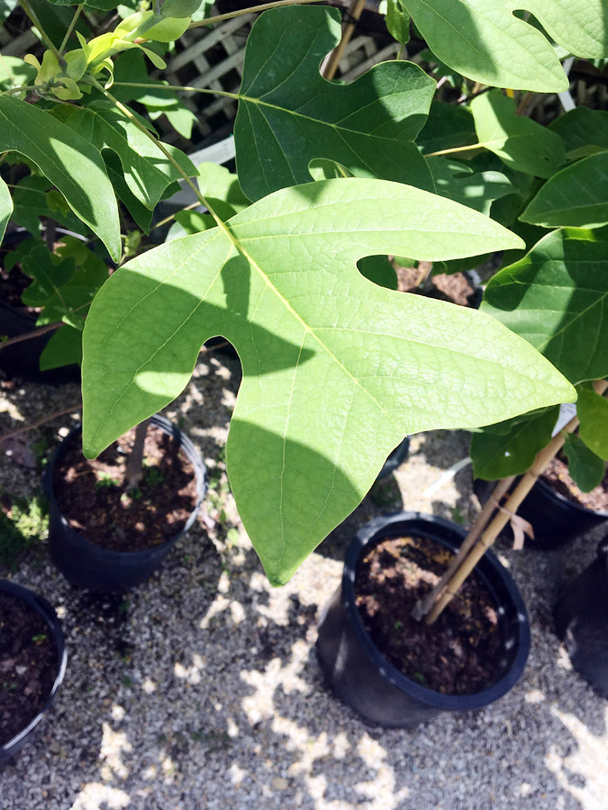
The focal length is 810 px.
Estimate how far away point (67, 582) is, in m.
0.949
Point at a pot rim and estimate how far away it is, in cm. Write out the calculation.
Location: (388, 668)
Endpoints: (365, 526), (500, 697)
Apparent size = sqrt((500 - 365)**2 + (697 - 526)**2) = 218 px
Real size ~ 24.2 cm
Depth = focal length * real size / apparent size = 810 * 24.2 / 218 = 89.9 cm
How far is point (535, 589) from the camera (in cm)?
115.8
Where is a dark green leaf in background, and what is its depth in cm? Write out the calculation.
Location: (322, 107)
Endpoints: (243, 78), (423, 159)
Apparent size = sqrt((423 - 243)**2 + (159 - 78)**2) = 197 px
Real size ~ 13.0 cm
Depth = focal length * real size / apparent size = 810 * 13.0 / 197 = 53.5 cm
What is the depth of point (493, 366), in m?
0.433
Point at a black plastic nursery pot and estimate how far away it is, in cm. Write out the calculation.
Location: (379, 674)
Endpoints: (331, 687), (505, 571)
Apparent size = sqrt((505 - 331)**2 + (687 - 571)**2) = 209 px
Real size ~ 23.8 cm
Depth = focal length * real size / apparent size = 810 * 23.8 / 209 = 92.2 cm
